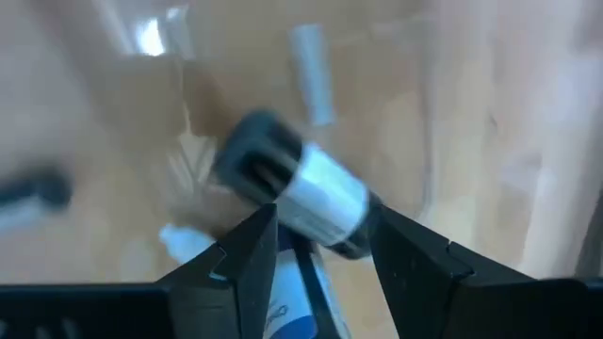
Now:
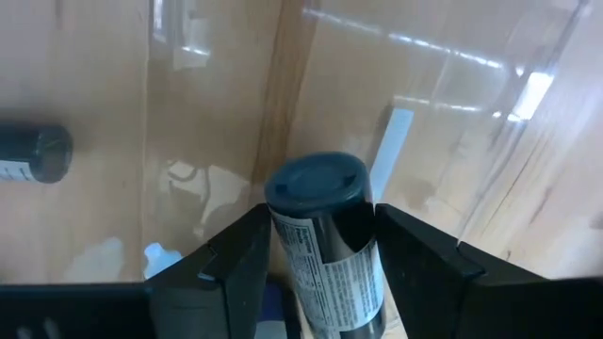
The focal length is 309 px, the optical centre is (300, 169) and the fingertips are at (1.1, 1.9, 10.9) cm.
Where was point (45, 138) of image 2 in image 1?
[42, 191]
